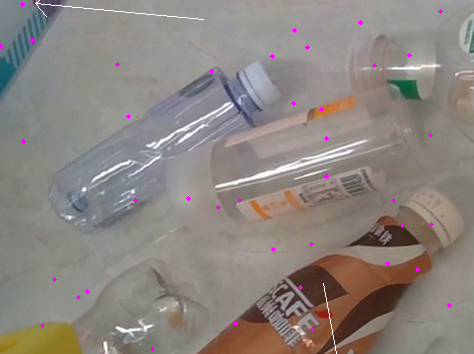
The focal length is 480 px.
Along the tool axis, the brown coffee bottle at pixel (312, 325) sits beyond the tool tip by 3.8 in.
